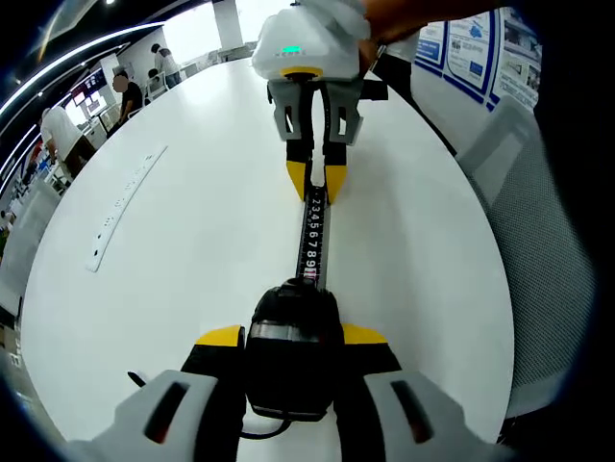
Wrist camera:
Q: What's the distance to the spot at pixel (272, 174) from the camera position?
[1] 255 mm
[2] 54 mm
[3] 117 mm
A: 1
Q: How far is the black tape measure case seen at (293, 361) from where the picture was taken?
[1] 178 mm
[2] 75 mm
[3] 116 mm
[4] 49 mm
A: 2
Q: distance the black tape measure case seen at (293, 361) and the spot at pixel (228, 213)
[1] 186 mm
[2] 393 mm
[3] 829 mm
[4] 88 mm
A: 1
